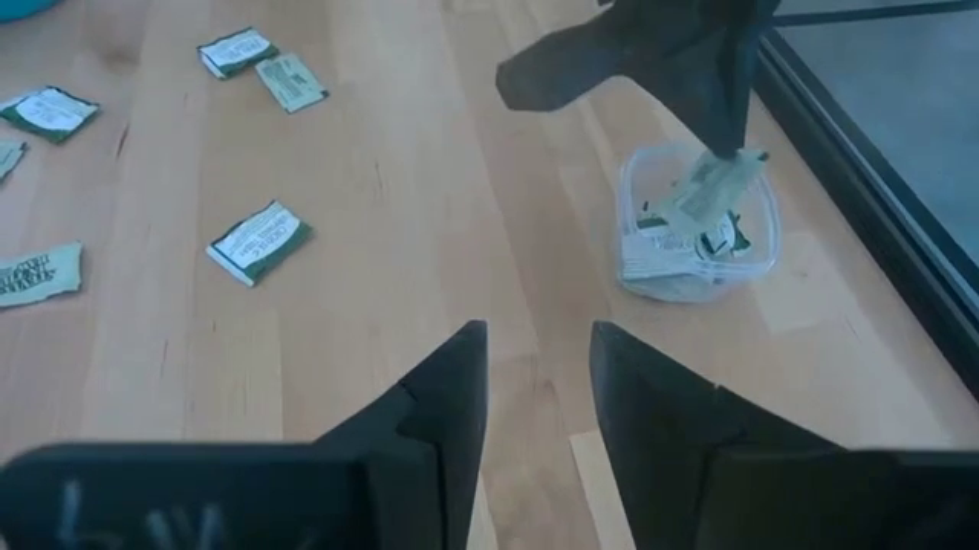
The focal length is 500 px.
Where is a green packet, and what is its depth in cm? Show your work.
Position in the image: (269, 234)
Endpoints: (226, 269), (292, 214)
Size in the image = sqrt((292 - 226)^2 + (269 - 214)^2) = 86 px
Actual size ≈ 4.9 cm
Distance = focal length * actual size / size in the image = 500 * 4.9 / 86 = 28.5 cm
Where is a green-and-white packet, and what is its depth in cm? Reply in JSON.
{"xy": [39, 275], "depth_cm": 27.6}
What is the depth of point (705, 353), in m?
0.284
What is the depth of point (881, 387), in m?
0.283
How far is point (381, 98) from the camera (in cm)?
36.8
